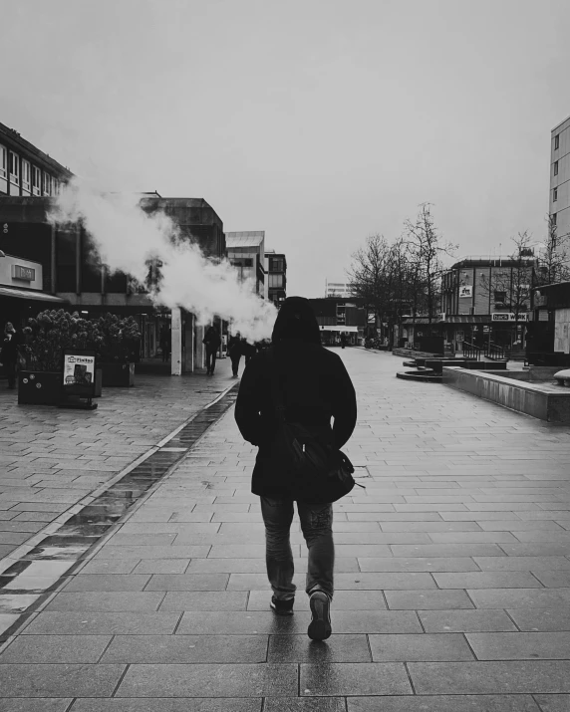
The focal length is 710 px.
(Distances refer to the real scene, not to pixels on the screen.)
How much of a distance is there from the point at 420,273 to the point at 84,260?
30404mm

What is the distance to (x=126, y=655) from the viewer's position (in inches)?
135

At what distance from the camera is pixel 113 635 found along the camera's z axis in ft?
12.0

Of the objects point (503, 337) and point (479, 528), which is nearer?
point (479, 528)

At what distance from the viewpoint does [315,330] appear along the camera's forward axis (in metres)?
3.92

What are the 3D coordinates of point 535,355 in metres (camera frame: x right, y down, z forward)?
(9.70, -0.04, 27.56)

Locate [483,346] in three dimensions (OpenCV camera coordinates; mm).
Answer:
(13005, -652, 46594)

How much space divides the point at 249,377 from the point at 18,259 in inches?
893

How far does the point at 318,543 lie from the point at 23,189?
51404 mm

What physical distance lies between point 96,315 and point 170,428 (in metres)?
16.2

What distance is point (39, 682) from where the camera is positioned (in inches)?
125

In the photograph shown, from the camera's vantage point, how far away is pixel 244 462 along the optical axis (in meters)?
8.83

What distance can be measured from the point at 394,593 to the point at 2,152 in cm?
4877

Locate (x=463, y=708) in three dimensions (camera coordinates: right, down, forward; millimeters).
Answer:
(742, 1464, 2955)

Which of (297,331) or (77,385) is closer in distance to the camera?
(297,331)

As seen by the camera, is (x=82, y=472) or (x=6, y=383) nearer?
(x=82, y=472)

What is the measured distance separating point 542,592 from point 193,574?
2.17 metres

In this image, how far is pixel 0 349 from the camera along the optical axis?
21.2 m

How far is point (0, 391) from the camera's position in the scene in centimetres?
1705

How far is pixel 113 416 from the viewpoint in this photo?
13.1 meters

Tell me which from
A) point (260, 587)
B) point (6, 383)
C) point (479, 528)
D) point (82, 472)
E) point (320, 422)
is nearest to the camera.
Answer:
point (320, 422)

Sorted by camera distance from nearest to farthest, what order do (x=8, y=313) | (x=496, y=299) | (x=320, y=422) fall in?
(x=320, y=422)
(x=8, y=313)
(x=496, y=299)

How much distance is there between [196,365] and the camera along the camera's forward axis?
30.7 m
